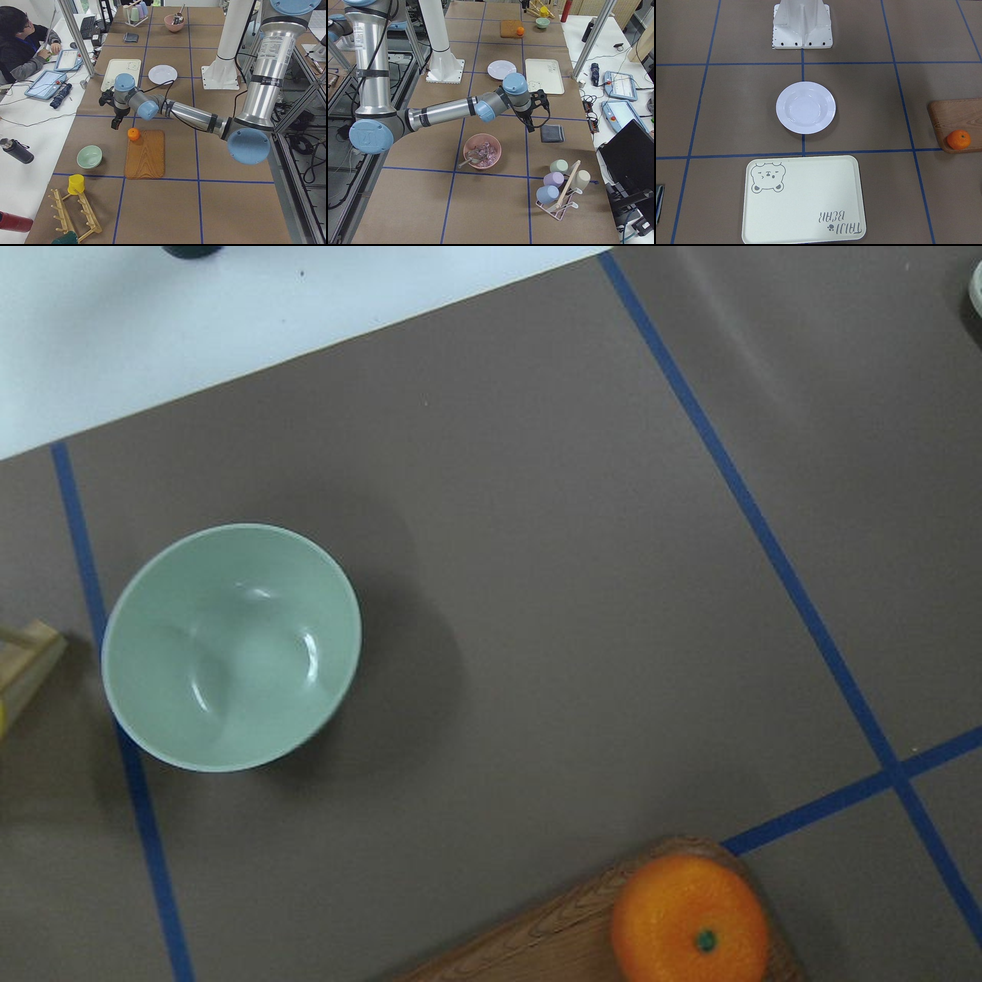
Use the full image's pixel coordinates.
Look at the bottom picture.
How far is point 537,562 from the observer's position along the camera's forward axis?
0.446 metres

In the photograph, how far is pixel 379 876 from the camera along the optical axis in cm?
39.2

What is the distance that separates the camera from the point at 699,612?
43.4 centimetres

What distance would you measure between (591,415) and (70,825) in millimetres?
403

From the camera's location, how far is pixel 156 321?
59.1 cm

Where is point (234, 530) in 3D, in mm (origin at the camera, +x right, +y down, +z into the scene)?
(-142, -49, 395)

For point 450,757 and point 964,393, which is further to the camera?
point 964,393

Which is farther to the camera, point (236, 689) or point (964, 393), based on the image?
point (964, 393)

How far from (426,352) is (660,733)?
300 millimetres

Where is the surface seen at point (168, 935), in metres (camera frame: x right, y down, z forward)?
(-0.175, 0.172, 0.385)

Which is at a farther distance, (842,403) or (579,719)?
(842,403)

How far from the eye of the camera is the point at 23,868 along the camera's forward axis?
15.62 inches

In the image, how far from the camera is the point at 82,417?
1.811 feet

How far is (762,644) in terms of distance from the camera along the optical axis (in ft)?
1.399

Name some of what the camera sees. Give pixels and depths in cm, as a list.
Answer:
- orange (690, 921): 32.1 cm

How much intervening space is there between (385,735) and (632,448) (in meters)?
0.243

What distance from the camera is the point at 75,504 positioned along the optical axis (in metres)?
0.464

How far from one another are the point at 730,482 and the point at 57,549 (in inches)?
17.01
